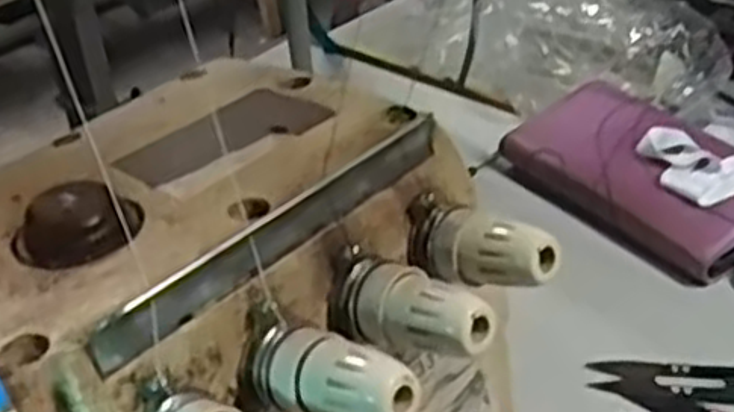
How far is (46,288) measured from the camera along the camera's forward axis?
254 mm

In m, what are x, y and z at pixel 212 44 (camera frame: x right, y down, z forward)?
(-0.293, -0.305, 1.906)

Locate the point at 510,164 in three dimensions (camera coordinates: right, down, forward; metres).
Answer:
(0.088, -0.025, 0.622)

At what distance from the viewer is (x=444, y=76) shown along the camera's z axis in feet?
2.48

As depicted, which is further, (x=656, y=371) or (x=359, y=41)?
(x=359, y=41)

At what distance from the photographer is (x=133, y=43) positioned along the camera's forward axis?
2.01 m

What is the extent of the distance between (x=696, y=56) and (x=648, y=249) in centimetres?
17.2

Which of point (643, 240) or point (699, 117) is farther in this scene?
point (699, 117)

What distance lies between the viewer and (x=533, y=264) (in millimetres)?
280

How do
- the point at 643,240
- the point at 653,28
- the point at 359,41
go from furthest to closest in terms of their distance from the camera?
the point at 359,41
the point at 653,28
the point at 643,240

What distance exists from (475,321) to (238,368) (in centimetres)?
6.3

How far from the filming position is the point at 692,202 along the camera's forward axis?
1.760ft

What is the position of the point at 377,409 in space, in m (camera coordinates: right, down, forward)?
(0.003, 0.049, 0.240)

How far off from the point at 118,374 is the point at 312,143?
0.10m

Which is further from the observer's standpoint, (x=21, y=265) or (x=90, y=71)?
(x=90, y=71)

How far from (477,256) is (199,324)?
8.3 cm

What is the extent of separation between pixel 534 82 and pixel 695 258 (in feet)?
0.70

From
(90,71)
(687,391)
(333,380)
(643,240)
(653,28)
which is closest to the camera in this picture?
(333,380)

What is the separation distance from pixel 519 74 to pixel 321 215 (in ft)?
1.45

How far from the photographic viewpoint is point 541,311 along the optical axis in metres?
0.51

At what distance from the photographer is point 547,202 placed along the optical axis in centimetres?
59.0

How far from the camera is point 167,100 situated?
35.1 cm

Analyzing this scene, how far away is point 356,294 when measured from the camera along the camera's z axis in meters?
0.28
